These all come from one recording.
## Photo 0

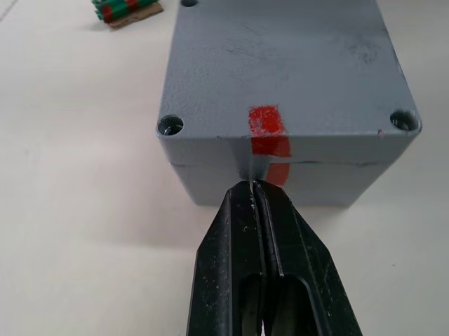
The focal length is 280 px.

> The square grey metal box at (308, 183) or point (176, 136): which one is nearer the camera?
Point (176, 136)
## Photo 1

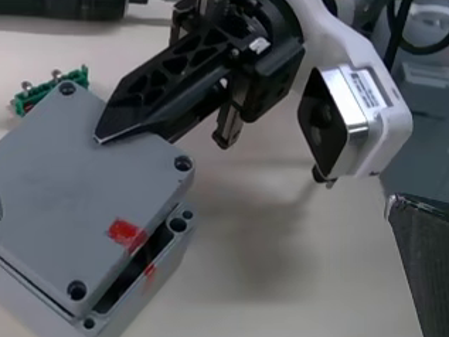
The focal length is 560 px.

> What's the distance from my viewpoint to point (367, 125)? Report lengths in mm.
227mm
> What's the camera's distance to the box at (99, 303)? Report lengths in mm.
197mm
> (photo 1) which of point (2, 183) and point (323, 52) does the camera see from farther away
Point (323, 52)
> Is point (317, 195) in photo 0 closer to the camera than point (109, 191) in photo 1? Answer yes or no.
Yes
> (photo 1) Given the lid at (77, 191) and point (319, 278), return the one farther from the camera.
Point (319, 278)
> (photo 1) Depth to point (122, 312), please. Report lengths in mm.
210mm
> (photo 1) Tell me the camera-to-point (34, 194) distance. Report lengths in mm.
201mm
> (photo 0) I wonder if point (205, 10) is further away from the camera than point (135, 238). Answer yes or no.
No
